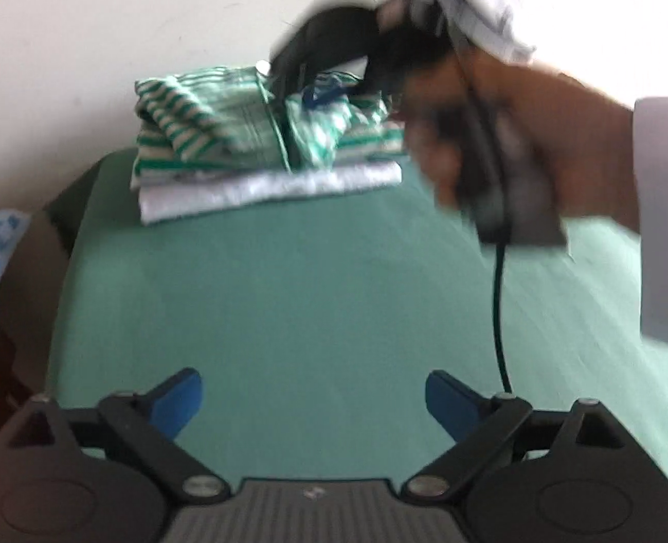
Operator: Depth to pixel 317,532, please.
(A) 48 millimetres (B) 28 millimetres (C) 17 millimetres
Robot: A
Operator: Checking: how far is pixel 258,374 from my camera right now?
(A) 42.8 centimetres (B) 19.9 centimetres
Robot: B
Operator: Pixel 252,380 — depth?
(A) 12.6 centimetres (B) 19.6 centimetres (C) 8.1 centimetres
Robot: B
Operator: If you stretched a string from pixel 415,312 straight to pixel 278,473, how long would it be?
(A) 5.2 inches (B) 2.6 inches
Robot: A
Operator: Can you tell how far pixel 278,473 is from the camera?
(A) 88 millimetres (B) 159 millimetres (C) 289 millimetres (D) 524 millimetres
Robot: B
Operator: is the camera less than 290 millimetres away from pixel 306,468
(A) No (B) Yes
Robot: B
